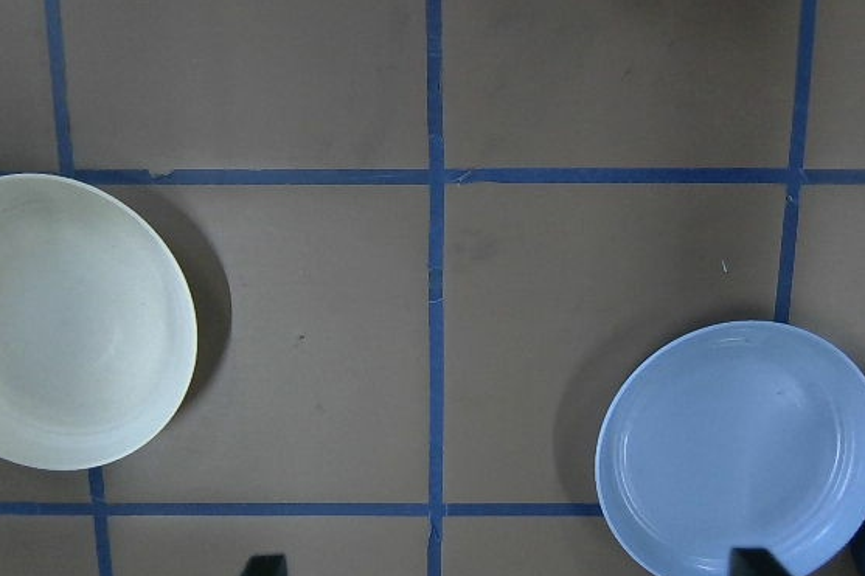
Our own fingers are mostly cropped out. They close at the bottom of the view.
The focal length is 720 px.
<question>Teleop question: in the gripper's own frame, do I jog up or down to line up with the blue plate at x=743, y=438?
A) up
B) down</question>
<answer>B</answer>
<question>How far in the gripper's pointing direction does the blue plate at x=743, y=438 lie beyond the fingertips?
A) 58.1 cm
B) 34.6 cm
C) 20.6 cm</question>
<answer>B</answer>
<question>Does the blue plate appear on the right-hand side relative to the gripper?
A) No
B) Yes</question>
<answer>B</answer>
